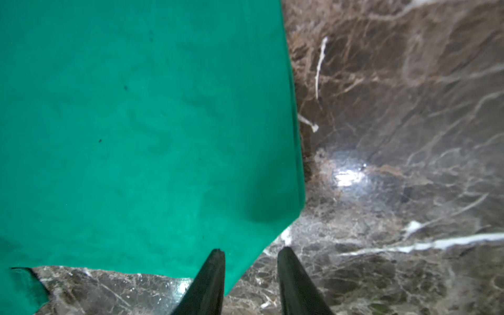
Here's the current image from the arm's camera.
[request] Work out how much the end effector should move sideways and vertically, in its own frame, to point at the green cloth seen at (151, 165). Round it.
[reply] Shift 8 cm to the left and 2 cm up.
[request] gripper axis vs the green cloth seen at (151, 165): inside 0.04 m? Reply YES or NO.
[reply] NO
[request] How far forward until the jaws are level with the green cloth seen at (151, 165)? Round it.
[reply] Something like 5 cm.
